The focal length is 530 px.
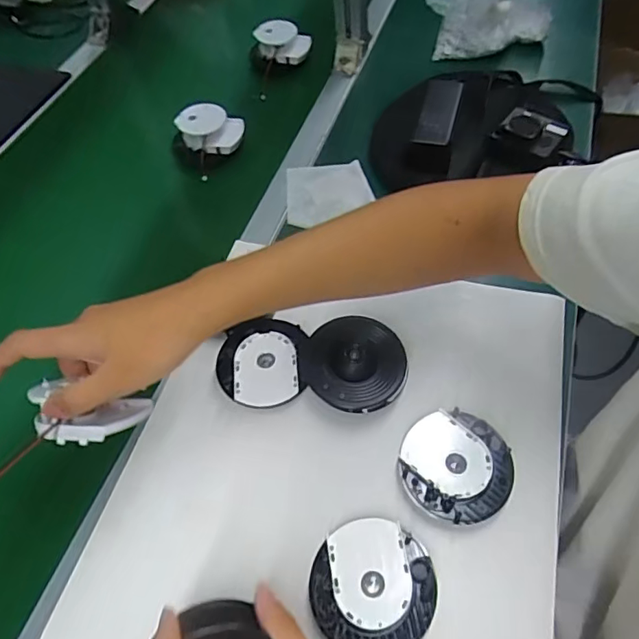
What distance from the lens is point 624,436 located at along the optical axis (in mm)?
379

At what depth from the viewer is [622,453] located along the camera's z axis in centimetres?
38.1

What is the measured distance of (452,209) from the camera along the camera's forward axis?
15.49 inches

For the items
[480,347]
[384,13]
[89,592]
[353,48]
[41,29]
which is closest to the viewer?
[89,592]

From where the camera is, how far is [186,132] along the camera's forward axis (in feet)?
2.258

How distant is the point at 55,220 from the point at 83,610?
0.980 m

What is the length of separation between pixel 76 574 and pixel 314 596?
0.680ft

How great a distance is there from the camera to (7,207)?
1158 mm

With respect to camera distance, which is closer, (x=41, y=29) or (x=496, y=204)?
(x=496, y=204)

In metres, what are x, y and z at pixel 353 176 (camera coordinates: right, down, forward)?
(0.044, -0.182, 0.666)

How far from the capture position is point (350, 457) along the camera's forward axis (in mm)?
504

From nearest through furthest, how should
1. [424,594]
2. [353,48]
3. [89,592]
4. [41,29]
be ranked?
[424,594] < [89,592] < [353,48] < [41,29]

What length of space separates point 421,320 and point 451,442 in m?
0.146

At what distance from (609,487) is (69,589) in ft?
1.457

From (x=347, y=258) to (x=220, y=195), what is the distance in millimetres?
872

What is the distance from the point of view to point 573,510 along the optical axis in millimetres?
463

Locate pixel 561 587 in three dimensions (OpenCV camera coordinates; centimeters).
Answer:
(20.9, 23.2, 45.3)

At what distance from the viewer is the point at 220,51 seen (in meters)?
1.367

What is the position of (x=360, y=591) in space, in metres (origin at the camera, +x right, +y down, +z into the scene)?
(0.032, 0.209, 0.410)

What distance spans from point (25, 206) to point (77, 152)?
17.1 cm

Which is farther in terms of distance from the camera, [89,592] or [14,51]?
[14,51]

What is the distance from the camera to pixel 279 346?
1.737 ft

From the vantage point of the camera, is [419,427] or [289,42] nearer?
[419,427]
